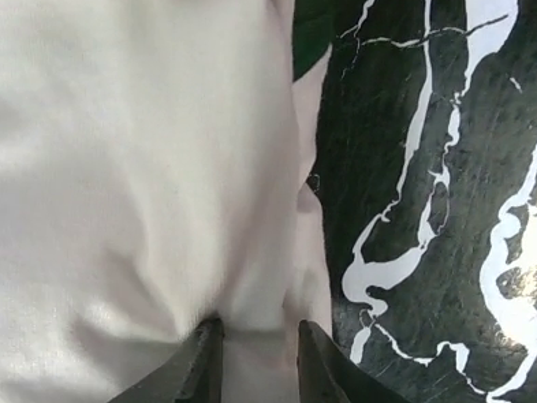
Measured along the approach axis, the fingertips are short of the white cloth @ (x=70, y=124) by 0.029 metres.
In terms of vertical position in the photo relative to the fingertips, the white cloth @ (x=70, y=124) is further up.
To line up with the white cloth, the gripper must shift left.
